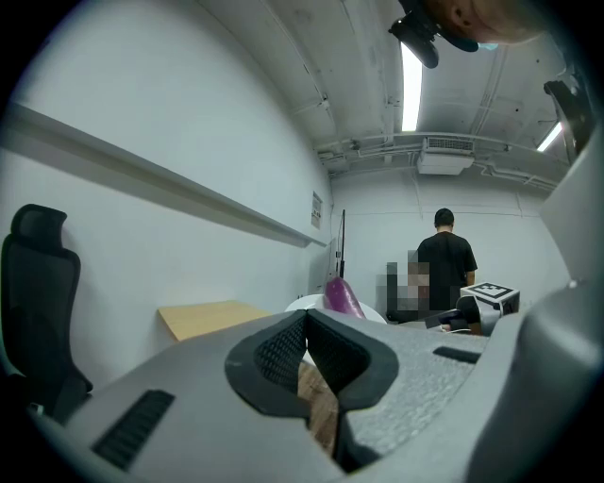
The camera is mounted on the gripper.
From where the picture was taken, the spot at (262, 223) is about 1447 mm away.
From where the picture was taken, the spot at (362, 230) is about 2656 mm away.
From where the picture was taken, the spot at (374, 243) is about 2523 mm away.
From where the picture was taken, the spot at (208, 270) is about 925 mm away.
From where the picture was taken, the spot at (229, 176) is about 893 mm away.
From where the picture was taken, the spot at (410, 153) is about 1998 mm away.
